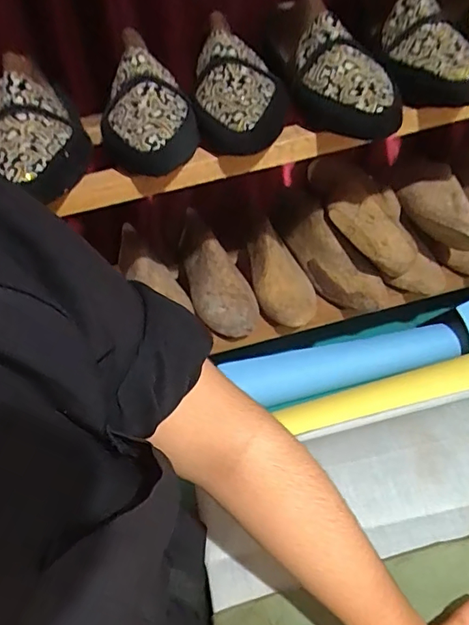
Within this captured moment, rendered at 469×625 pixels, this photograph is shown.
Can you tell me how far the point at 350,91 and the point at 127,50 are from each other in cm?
19.5

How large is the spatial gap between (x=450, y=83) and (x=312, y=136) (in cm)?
12.2

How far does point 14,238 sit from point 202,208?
51.9 cm

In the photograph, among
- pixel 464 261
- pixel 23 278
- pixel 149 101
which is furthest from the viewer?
pixel 464 261

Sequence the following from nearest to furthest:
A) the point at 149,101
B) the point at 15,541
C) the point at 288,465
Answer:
1. the point at 15,541
2. the point at 288,465
3. the point at 149,101

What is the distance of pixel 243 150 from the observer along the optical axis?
0.419 metres

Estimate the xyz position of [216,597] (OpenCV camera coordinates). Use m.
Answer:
(-0.016, 0.263, 0.441)

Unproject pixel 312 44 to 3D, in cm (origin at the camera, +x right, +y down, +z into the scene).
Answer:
(7.1, -23.7, 45.0)

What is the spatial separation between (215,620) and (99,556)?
0.955 feet

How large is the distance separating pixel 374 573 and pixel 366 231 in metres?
0.405

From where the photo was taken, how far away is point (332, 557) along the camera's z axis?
30.9cm

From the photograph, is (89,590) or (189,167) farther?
(189,167)

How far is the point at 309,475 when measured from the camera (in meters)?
0.314

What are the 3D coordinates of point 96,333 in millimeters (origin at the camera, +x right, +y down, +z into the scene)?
(-60, 10, 219)

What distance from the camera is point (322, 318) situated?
0.636 metres

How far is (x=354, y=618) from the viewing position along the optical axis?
31.6 cm

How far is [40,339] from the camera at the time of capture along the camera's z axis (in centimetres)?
19.6

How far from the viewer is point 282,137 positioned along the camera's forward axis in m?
0.459

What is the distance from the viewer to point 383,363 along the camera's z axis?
756 mm

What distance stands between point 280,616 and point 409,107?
0.479m

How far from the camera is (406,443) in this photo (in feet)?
1.749

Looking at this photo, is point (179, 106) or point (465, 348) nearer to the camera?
point (179, 106)

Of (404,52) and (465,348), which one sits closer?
(404,52)
